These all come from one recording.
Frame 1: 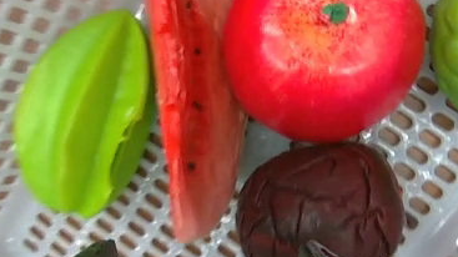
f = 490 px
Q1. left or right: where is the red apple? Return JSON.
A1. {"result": "right"}

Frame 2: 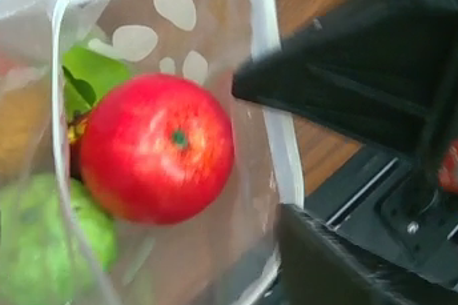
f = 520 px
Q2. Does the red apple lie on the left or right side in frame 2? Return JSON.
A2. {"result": "left"}

